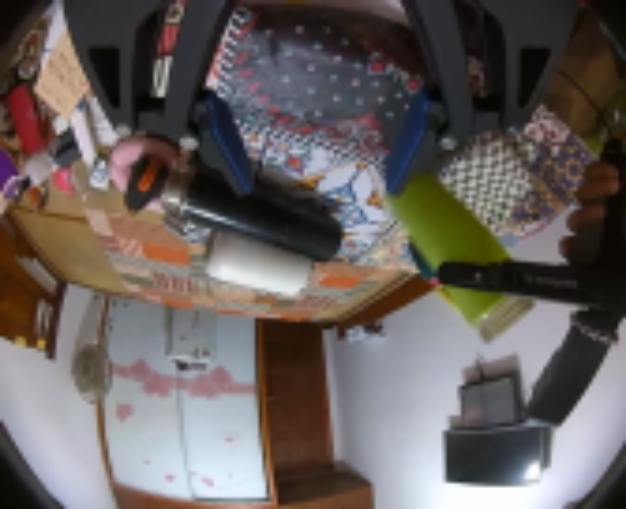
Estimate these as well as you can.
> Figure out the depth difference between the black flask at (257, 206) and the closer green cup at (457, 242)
~6.4 cm
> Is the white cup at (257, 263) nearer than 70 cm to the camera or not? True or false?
true
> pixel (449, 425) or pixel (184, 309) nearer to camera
pixel (449, 425)
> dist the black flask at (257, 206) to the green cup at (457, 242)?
~18.3 cm
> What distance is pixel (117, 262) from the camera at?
~72.8 cm
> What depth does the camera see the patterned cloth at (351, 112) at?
~19.1 cm
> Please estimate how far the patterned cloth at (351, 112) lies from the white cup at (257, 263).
~19.4 cm
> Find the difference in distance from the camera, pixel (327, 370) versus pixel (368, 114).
~255.9 cm
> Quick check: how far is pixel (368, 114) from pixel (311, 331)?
~299.7 cm
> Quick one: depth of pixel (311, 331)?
~294.6 cm
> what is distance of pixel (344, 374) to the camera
~251.6 cm
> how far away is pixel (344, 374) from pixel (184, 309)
~188.9 cm
